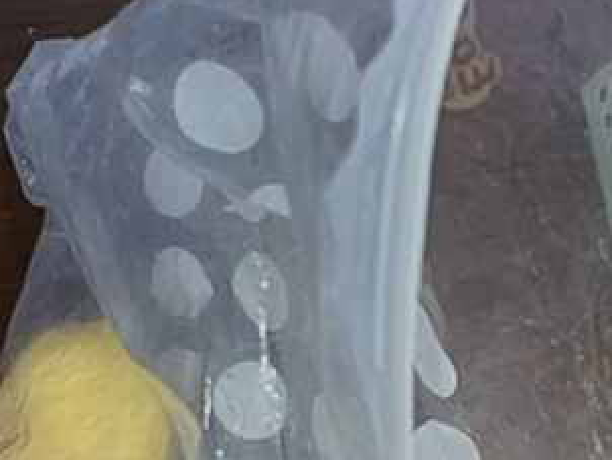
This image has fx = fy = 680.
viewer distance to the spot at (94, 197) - 26.0 cm
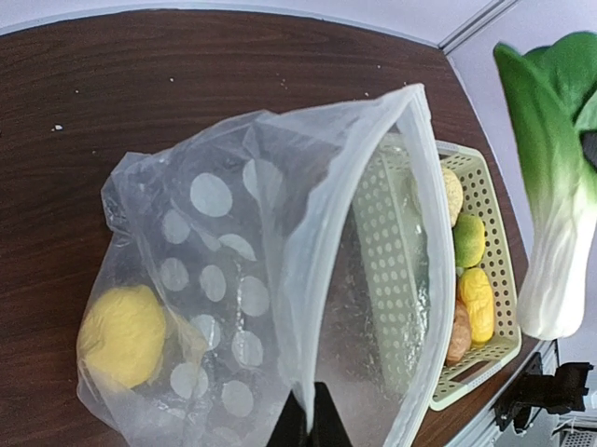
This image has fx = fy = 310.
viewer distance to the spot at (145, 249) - 24.5 cm
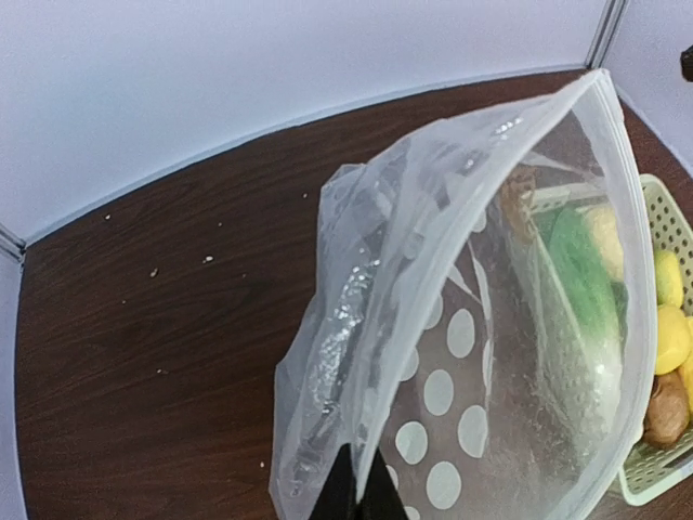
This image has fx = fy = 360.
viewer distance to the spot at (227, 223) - 42.6 cm
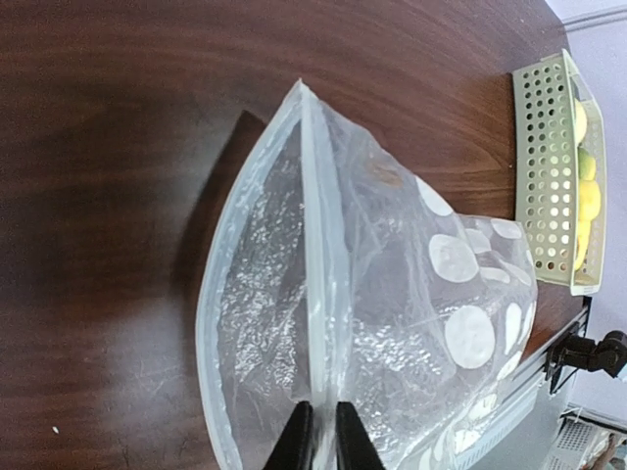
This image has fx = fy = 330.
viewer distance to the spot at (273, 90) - 18.2 cm
